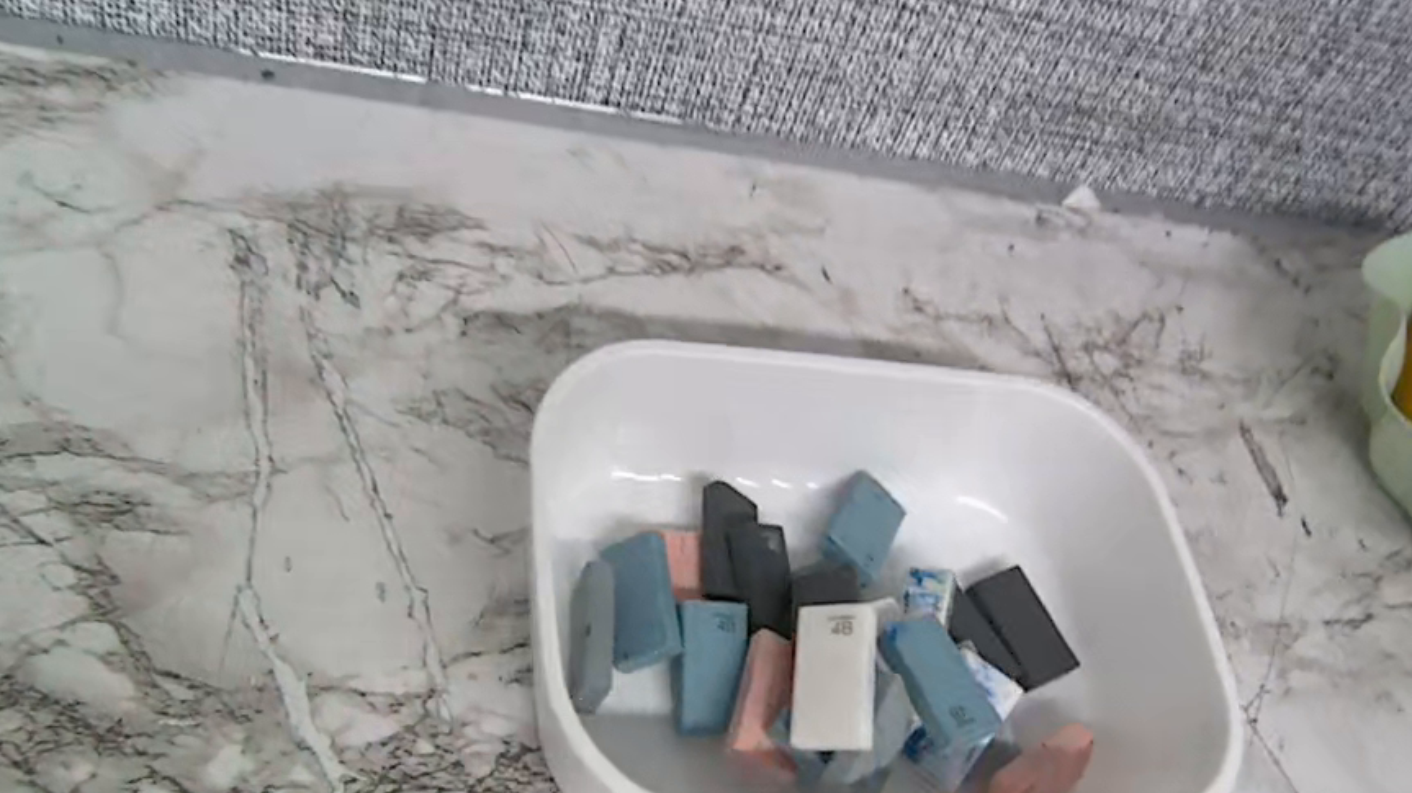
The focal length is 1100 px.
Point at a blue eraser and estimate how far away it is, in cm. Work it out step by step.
Location: (642, 555)
Edge pixels: (634, 534), (649, 664)
Size in pixels = sqrt((649 - 634)^2 + (664 - 534)^2) = 131 px
True size: about 4.5 cm
Distance from the camera = focal length * true size / size in pixels = 1100 * 4.5 / 131 = 37.8 cm
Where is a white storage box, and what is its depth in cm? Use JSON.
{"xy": [1025, 479], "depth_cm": 43.8}
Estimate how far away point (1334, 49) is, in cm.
55.9
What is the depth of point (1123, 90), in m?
0.568
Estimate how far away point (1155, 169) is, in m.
0.611
